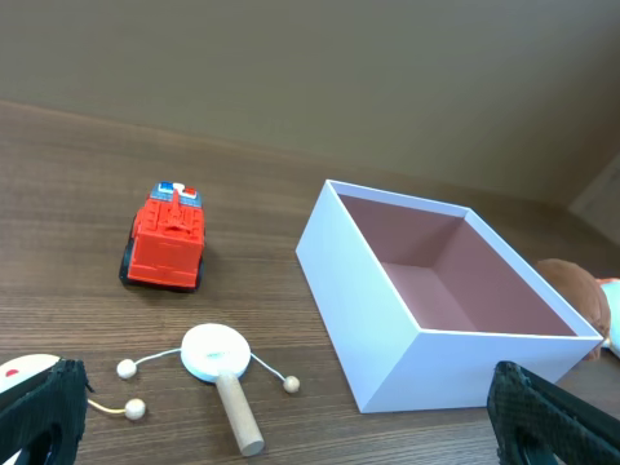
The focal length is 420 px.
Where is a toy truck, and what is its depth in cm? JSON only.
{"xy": [162, 264], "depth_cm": 30.7}
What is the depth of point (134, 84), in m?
0.552
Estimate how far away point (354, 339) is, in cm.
32.9
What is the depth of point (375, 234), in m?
0.463
